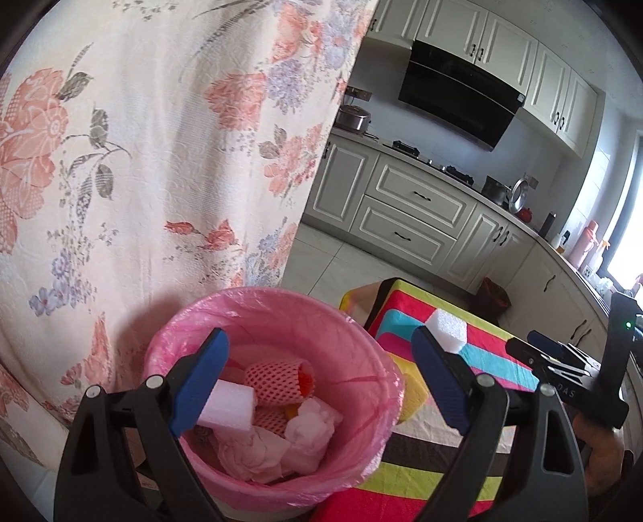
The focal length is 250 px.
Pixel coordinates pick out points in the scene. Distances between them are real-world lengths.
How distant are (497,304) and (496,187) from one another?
806 millimetres

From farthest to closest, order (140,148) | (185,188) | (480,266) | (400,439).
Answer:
(480,266), (400,439), (185,188), (140,148)

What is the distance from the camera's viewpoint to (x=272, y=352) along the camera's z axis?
35.5 cm

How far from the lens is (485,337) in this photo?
45.6 cm

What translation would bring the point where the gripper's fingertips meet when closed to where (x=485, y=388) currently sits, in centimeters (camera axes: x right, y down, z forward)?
(5.7, 0.7, -6.8)

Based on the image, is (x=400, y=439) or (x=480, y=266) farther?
(x=480, y=266)

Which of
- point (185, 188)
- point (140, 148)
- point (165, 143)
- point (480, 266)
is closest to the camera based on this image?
point (140, 148)

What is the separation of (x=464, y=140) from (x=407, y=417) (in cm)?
214.0

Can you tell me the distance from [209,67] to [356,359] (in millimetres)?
342

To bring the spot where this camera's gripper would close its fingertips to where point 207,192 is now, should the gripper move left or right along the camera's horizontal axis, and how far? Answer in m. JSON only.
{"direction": "left", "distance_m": 0.115}

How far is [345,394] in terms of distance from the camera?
290 millimetres

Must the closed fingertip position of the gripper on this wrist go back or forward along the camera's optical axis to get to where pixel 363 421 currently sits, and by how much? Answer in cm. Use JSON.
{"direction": "forward", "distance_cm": 10.1}

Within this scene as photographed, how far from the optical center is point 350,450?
200 millimetres

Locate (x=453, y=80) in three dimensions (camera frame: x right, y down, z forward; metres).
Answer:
(0.987, -1.357, 1.242)

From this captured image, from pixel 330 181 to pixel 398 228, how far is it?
1.928 feet

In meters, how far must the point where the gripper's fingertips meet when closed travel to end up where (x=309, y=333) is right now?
0.202

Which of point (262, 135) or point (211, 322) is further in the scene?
point (262, 135)

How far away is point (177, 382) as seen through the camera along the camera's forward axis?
0.230 feet

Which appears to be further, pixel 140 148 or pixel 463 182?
pixel 463 182

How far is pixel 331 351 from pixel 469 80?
6.590ft

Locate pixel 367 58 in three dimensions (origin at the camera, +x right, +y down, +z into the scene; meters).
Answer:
(0.413, -1.792, 1.579)

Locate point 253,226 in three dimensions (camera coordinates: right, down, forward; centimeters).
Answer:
(-11.1, -6.3, 40.3)

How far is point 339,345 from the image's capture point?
30.0 cm

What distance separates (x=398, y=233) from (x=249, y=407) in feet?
5.427

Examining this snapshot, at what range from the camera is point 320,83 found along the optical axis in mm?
336

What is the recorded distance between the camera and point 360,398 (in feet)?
0.852

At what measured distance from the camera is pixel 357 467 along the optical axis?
0.144 metres
